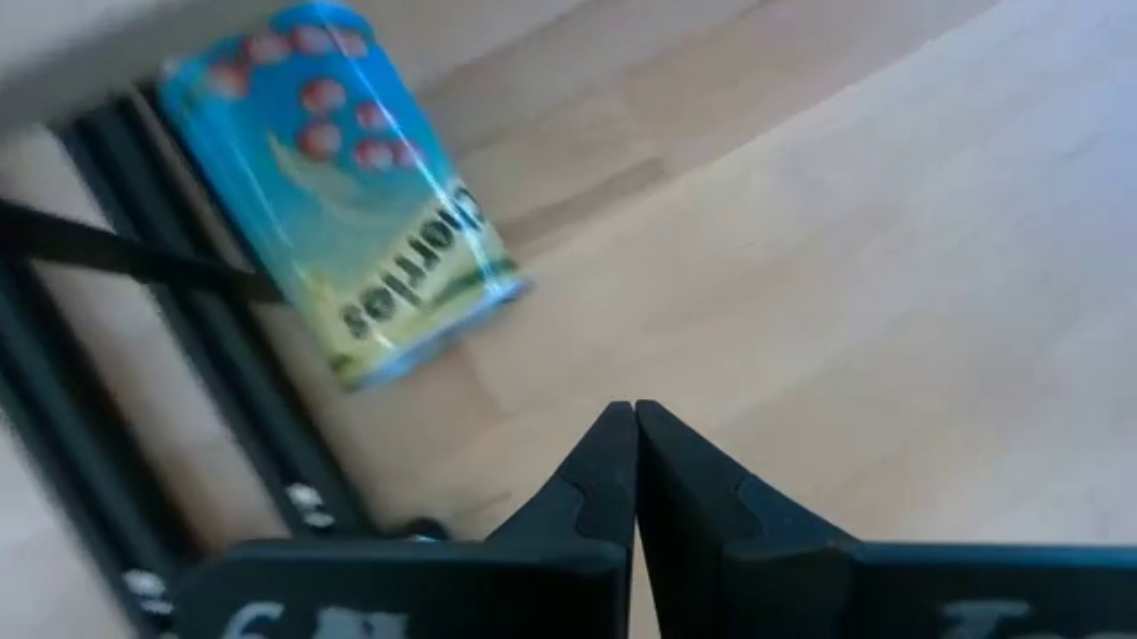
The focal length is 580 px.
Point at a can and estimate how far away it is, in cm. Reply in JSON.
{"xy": [294, 114], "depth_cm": 15.1}
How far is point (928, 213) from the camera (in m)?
0.243
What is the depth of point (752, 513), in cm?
6.4
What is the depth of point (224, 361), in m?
0.192
